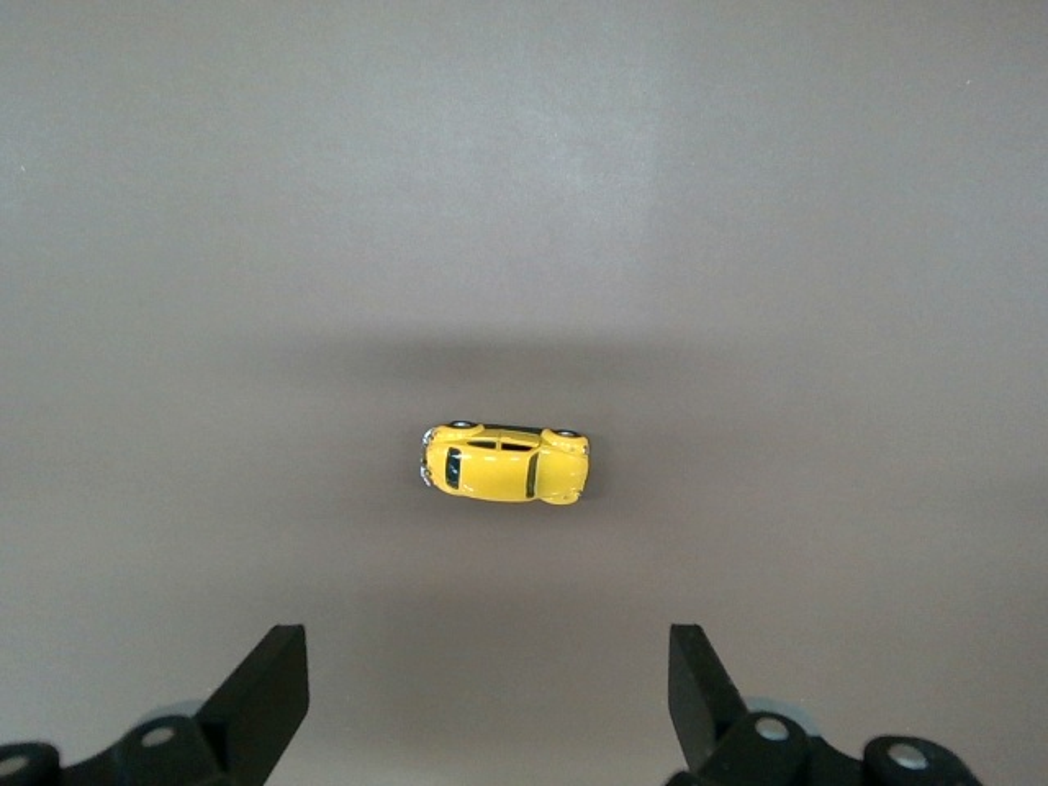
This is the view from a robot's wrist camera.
true length of the yellow beetle car: 4in
the yellow beetle car - width: 2in
